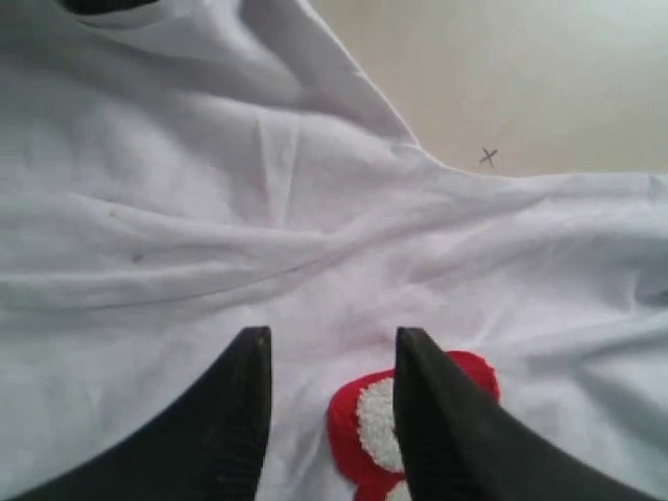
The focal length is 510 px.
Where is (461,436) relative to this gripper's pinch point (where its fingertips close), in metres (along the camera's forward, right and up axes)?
(-0.041, 0.018, 0.000)

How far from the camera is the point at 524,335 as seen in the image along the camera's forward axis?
227mm

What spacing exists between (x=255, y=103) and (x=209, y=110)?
0.019m

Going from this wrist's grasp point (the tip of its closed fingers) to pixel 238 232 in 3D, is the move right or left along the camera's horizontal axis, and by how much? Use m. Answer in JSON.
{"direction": "left", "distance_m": 0.040}

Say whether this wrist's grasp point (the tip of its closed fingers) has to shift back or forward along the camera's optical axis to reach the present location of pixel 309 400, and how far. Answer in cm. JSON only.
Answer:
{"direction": "forward", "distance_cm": 8.9}

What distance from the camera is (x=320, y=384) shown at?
0.211m

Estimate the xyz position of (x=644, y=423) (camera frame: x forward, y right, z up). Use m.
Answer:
(0.229, 0.138, -0.087)

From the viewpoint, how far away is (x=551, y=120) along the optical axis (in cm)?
24.4

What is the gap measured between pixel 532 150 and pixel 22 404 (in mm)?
235

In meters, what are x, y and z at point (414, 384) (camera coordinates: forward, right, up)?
(0.108, 0.017, -0.033)

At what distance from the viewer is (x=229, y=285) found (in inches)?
8.23

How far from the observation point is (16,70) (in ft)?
0.663

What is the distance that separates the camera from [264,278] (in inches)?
8.34

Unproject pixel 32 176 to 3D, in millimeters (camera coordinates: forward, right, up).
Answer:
(199, -115, 19)

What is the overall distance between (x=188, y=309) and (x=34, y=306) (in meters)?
0.055

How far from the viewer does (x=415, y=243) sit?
226 mm

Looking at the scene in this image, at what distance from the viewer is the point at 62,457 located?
19.1 centimetres

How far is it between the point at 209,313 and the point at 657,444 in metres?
0.205

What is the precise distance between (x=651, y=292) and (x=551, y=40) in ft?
0.420

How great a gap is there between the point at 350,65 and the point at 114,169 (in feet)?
0.355

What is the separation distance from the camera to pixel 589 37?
252 mm

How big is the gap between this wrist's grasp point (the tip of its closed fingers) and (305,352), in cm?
9.6
